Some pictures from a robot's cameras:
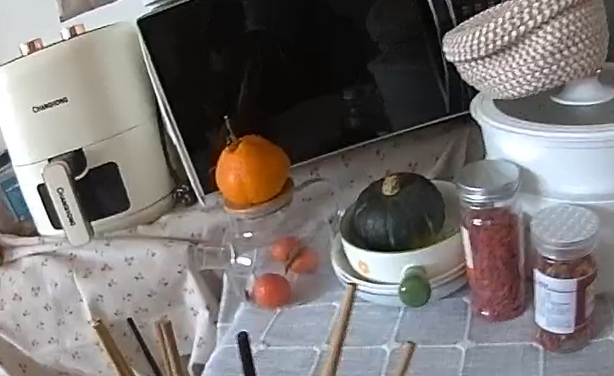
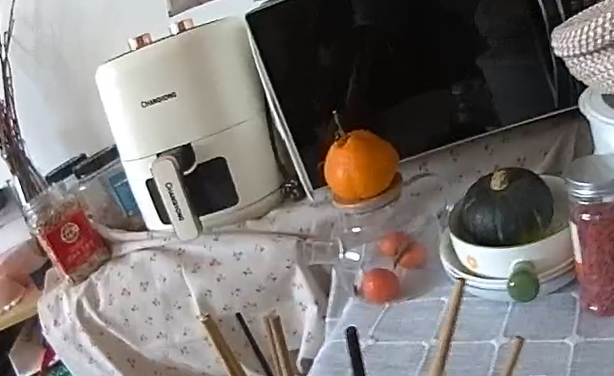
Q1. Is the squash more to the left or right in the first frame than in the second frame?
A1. Left.

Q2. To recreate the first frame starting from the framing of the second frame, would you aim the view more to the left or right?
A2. Right.

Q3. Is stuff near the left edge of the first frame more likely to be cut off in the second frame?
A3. No.

